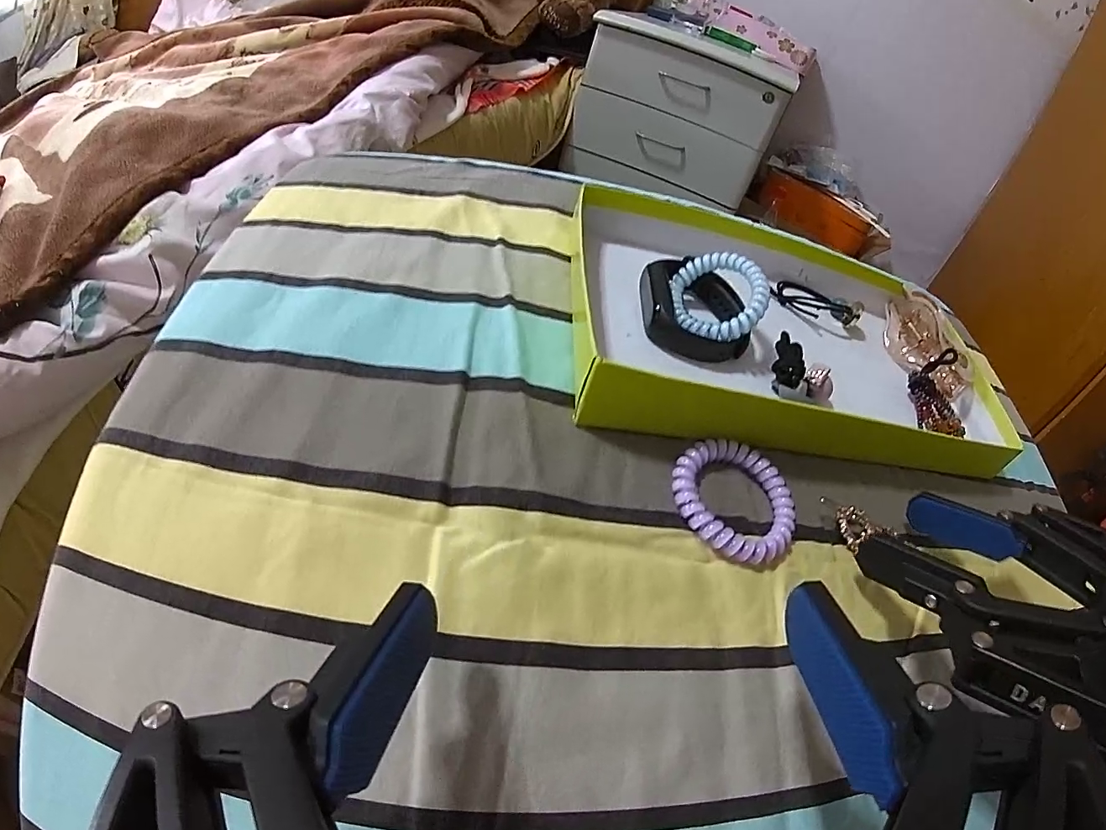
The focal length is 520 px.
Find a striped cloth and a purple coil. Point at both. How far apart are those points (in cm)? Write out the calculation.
Striped cloth: at (609, 774), depth: about 12.8 cm
Purple coil: at (740, 547), depth: about 17.8 cm
Gap across the image: about 7.5 cm
Depth gap = 17.8 - 12.8 = 5.0 cm
Distance = sqrt(gap across the image^2 + depth gap^2) = sqrt(7.5^2 + 5.0^2) = 9.0 cm
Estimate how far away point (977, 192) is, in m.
1.04
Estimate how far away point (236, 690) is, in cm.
10.7
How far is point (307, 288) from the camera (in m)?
0.20
